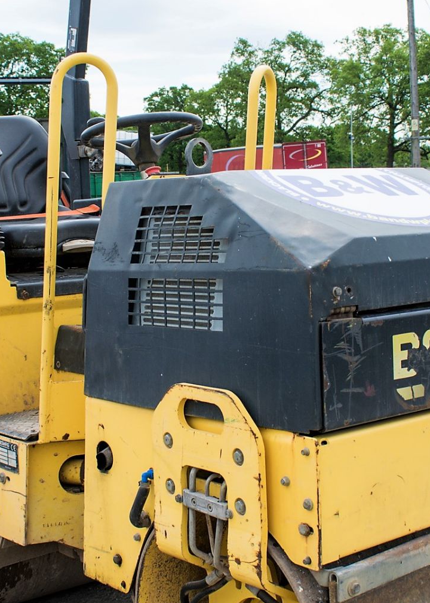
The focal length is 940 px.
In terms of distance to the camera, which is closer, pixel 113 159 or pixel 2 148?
pixel 113 159

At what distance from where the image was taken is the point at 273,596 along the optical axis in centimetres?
212

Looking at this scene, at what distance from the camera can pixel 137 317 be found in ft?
7.80

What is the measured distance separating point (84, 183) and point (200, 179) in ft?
6.64

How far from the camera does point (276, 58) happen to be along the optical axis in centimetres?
5161

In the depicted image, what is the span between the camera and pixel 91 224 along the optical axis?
3.24m

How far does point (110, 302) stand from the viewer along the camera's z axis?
96.5 inches

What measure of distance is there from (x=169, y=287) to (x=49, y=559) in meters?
1.63

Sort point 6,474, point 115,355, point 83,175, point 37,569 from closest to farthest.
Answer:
1. point 115,355
2. point 6,474
3. point 37,569
4. point 83,175

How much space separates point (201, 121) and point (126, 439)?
1.50 metres

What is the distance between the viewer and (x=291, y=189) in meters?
2.26

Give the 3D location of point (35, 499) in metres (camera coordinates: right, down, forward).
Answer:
(-0.54, 0.59, 2.82)

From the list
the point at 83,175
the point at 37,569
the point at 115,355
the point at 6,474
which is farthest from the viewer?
the point at 83,175

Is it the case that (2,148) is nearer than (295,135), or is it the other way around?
(2,148)

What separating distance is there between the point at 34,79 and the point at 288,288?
4131 mm

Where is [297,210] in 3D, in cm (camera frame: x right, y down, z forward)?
(19, -20, 211)

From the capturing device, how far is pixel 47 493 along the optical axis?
2.84 m

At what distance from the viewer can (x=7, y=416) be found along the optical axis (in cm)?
310

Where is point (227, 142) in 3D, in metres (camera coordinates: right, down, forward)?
(0.61, -7.62, 44.91)

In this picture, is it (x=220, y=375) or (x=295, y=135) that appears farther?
(x=295, y=135)

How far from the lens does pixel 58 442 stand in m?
2.83

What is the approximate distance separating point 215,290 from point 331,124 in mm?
51391

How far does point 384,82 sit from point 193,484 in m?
51.5
